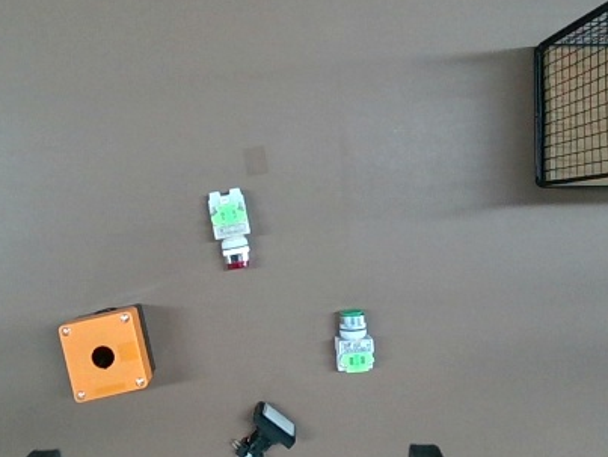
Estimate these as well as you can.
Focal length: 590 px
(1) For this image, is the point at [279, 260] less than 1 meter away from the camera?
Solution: yes
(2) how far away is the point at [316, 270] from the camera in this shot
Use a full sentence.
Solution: The distance from the camera to the point at [316, 270] is 0.634 meters.
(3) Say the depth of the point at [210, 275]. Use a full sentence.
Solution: From where the picture was taken, the point at [210, 275] is about 0.621 meters away.
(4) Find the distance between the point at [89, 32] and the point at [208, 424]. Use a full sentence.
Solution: The segment joining the point at [89, 32] and the point at [208, 424] has a length of 0.435 meters.
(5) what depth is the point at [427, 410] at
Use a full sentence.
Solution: Measured from the camera, the point at [427, 410] is 0.649 meters away.
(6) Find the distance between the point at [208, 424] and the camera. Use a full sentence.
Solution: The distance between the lens and the point at [208, 424] is 0.621 meters.
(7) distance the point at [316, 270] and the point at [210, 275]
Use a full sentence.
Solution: As the crow flies, the point at [316, 270] to the point at [210, 275] is 0.114 meters.
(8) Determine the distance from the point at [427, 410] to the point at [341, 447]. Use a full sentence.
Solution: The point at [427, 410] and the point at [341, 447] sit about 0.103 meters from each other.
